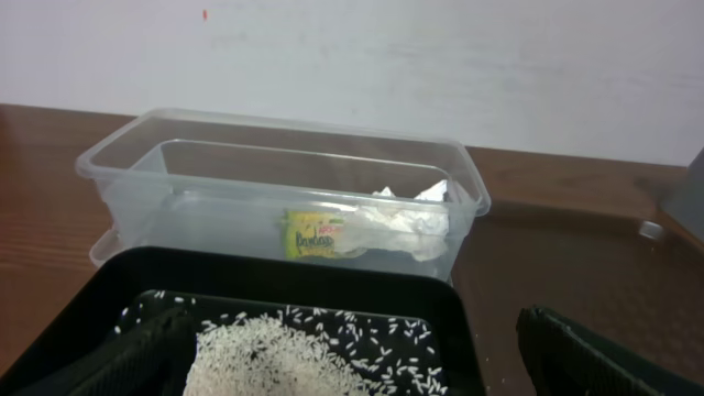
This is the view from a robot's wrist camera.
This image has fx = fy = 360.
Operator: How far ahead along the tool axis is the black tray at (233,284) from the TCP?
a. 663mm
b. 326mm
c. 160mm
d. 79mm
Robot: c
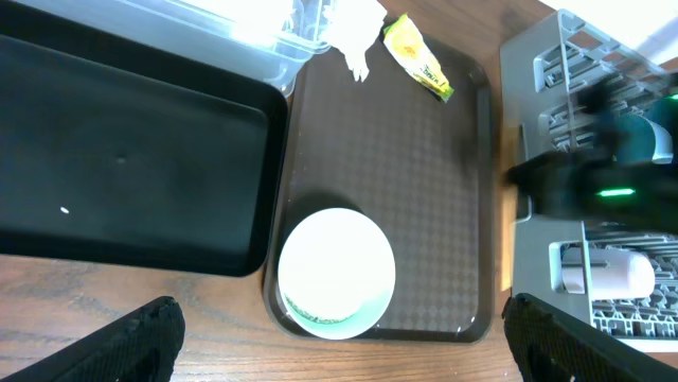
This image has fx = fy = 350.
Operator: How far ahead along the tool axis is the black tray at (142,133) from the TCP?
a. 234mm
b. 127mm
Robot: a
